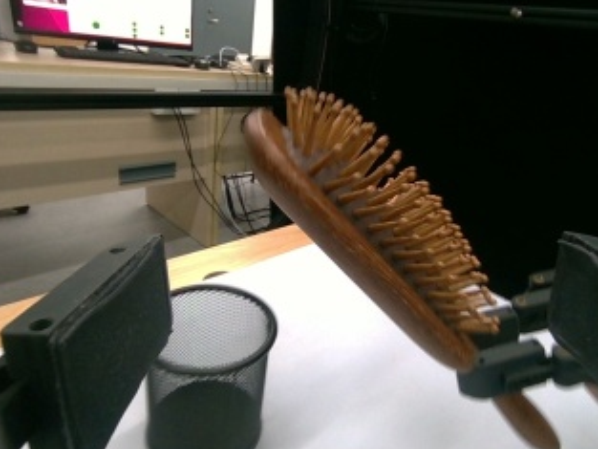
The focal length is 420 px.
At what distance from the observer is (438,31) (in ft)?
4.117

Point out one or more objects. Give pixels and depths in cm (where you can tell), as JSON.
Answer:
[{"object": "hairbrush", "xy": [358, 234], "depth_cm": 13.5}, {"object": "mesh cup", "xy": [209, 373]}]

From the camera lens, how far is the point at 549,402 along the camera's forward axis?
0.361 metres

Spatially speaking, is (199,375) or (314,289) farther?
(314,289)

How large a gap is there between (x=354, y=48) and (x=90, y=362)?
1557 millimetres

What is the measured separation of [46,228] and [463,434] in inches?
76.24

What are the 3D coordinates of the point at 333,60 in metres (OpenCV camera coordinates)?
(0.121, -0.572, 1.439)

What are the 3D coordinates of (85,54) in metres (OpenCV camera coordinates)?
(-0.734, -0.585, 1.446)

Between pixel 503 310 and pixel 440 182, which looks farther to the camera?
pixel 440 182

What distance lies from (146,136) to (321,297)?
118.8 centimetres

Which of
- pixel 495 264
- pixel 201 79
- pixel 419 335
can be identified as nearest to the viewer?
pixel 419 335

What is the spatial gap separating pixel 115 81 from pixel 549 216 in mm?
1356

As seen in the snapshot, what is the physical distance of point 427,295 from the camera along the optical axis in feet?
0.482

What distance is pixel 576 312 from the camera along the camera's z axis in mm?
83

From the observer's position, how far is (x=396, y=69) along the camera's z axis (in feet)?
4.628

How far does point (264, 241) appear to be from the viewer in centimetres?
63.0

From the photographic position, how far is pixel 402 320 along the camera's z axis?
147 millimetres

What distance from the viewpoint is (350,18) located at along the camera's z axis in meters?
1.411
